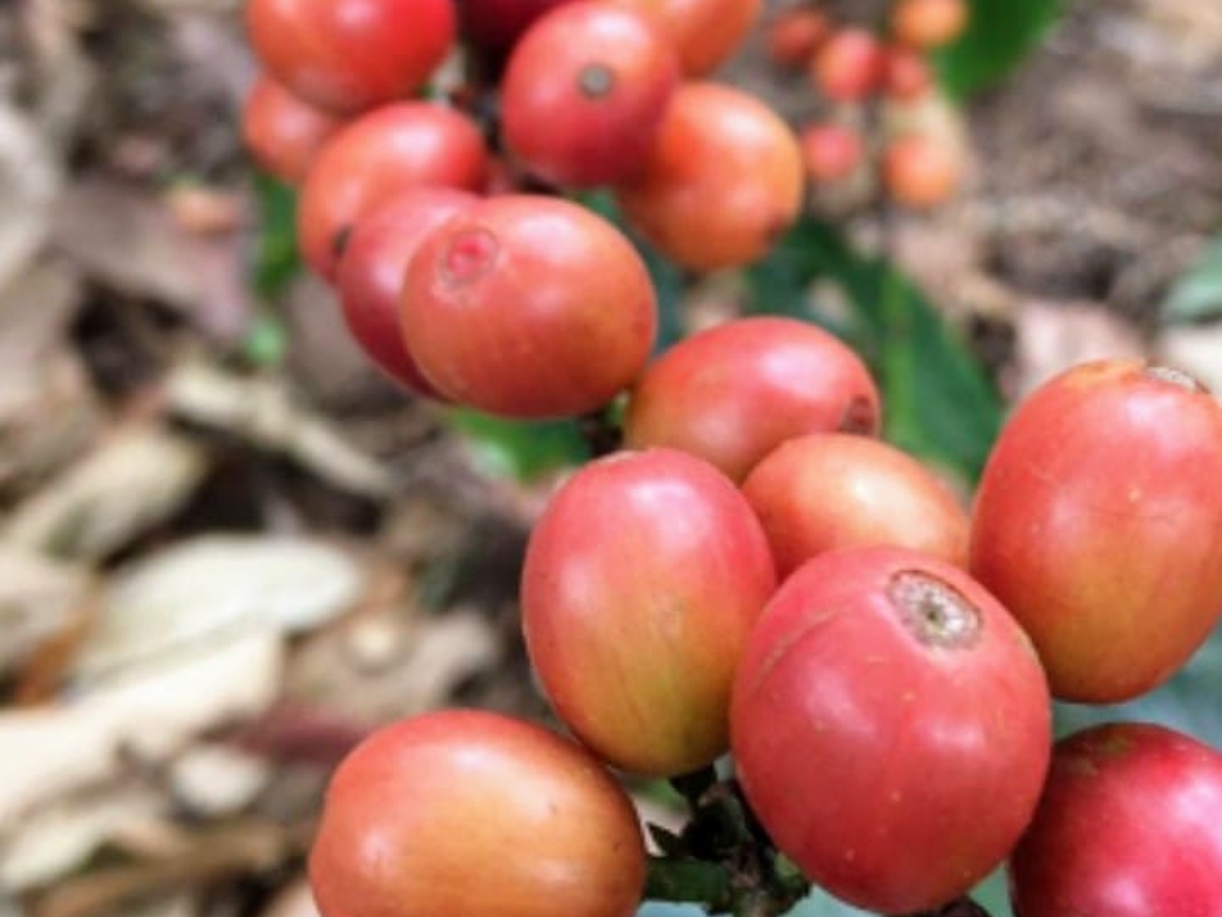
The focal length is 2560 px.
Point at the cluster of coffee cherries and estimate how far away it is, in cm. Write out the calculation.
Location: (880, 95)
Edges: (824, 4), (913, 208)
Span in the image = sqrt((913 - 824)**2 + (208 - 4)**2) = 223 px
Real span ~ 3.8 cm
Depth = focal length * real span / span in the image = 2560 * 3.8 / 223 = 43.6 cm
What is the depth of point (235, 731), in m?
0.41
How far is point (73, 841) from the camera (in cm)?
38.7
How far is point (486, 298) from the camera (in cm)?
24.4
